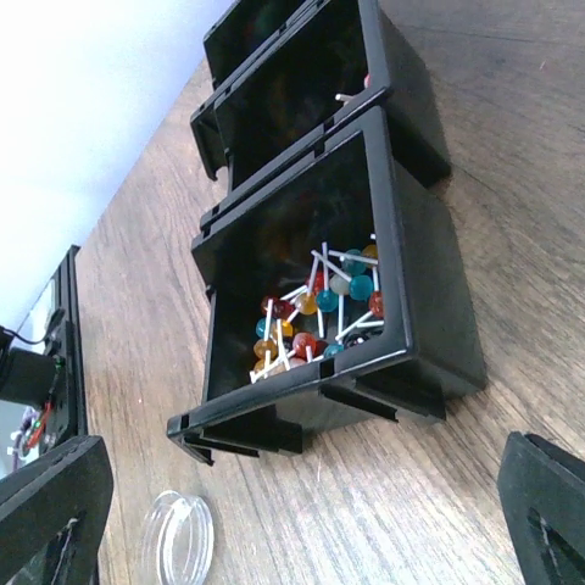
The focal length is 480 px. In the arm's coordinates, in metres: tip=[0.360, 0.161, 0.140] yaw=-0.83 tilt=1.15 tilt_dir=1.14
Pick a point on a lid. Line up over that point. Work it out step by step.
Lid: pixel (176, 551)
Spot straight below the gripper: (536, 522)
Offset right in the picture ~ -0.239 m
Offset up in the picture ~ 0.000 m
Picture right, in the arm's axes = (cos(yaw), sin(yaw)) = (cos(-0.83), sin(-0.83)) = (0.675, -0.738)
Picture up, in the arm's axes = (-sin(yaw), cos(yaw)) = (0.738, 0.675)
Move = offset right * picture right + offset up * picture up = -0.239 * (0.675, -0.738) + 0.000 * (0.738, 0.675) = (-0.161, 0.176) m
Goal = tip + move = (0.360, 0.161) + (-0.161, 0.176) = (0.199, 0.337) m
Length of the move = sqrt((-0.161)**2 + 0.176**2) = 0.239 m
Lined up before moving (within 0.02 m)? 0.239 >= 0.02, so no
